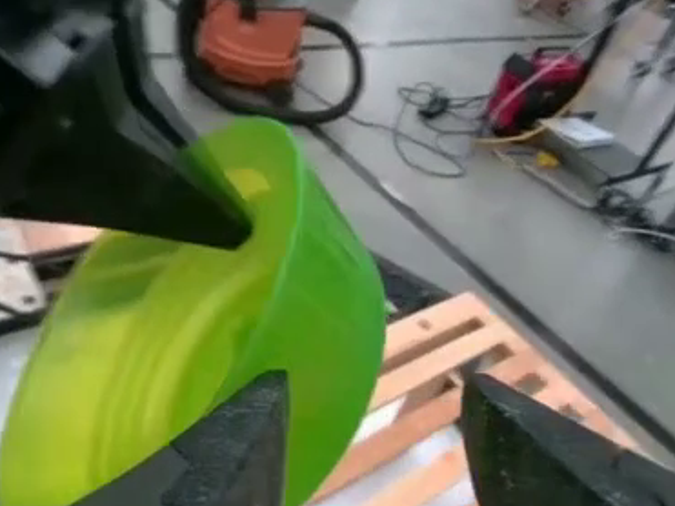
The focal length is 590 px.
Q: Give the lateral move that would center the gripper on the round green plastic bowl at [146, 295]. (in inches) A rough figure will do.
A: left by 3in
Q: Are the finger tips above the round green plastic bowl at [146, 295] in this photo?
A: no
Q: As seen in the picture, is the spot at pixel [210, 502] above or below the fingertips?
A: below
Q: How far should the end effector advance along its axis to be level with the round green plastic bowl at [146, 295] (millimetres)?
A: roughly 109mm
